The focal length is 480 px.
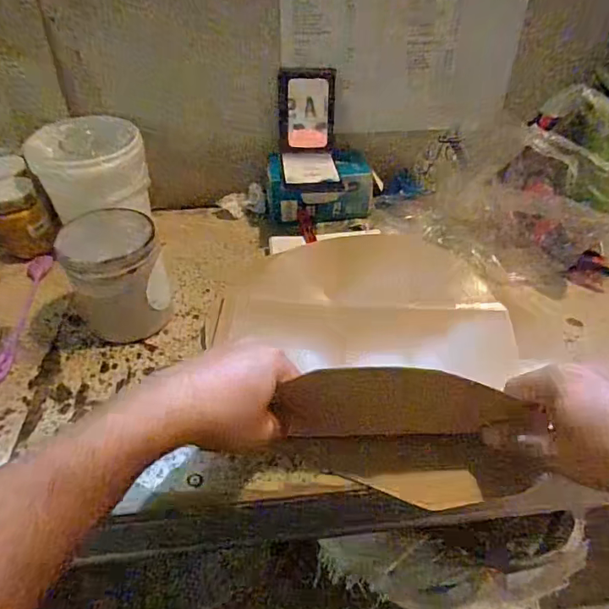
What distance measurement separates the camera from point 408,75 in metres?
0.600

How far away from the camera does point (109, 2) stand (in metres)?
0.550

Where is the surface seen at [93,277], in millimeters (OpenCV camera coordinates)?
(-199, -26, 451)

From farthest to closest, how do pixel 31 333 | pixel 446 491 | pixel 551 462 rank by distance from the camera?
pixel 31 333 > pixel 446 491 > pixel 551 462

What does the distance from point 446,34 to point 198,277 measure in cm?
41.9

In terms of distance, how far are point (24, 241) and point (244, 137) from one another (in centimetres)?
29.9

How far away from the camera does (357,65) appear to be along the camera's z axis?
0.595 m

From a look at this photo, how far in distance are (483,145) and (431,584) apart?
544 millimetres

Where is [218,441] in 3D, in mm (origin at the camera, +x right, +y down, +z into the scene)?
(-54, 86, 301)

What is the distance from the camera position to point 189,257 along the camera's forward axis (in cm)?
59.6

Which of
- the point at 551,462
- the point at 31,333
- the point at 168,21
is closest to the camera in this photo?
the point at 551,462

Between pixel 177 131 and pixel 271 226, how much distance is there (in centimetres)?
17.8

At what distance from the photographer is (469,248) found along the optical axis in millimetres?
565

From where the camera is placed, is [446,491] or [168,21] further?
[168,21]

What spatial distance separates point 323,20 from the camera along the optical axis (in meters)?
0.566

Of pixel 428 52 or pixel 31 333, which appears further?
pixel 428 52

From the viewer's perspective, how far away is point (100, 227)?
449mm

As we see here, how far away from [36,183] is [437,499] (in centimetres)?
53.7

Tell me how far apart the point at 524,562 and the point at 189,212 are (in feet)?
2.003

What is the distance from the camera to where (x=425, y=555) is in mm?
575

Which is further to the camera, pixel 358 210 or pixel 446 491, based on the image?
pixel 358 210

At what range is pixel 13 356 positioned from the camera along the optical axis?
0.477 meters

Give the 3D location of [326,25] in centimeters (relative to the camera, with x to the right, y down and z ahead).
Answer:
(2.6, -33.2, 56.9)
